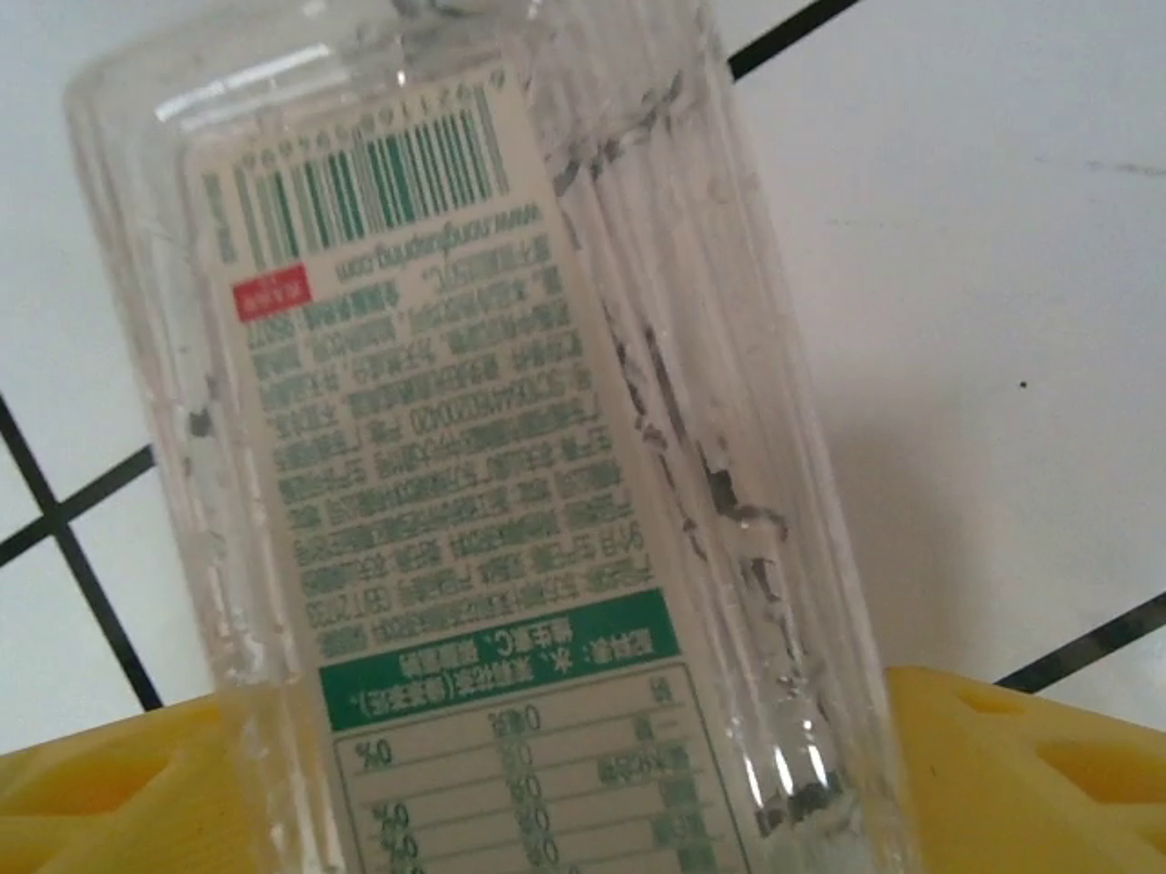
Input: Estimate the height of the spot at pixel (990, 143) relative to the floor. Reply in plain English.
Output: It's 0.0 inches up.
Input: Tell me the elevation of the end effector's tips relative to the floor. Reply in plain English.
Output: I'd estimate 0.7 inches.
